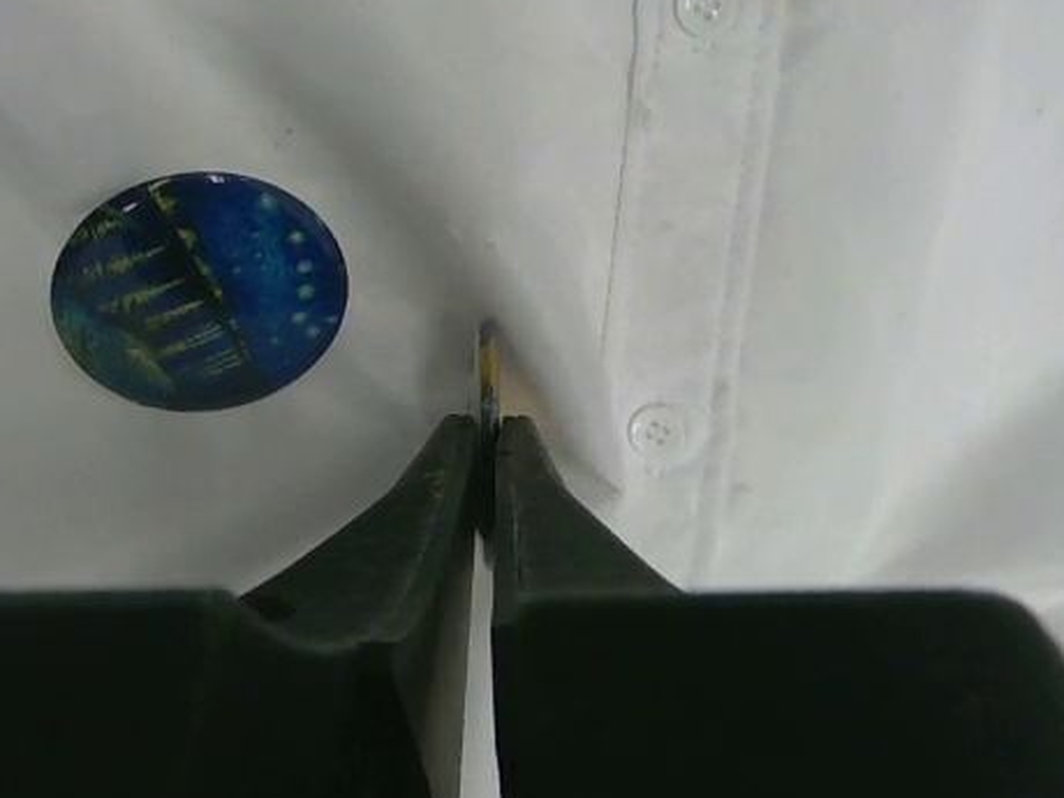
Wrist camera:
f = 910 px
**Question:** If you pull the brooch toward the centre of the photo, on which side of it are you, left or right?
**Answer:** Right

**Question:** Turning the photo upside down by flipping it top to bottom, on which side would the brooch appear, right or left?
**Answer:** Left

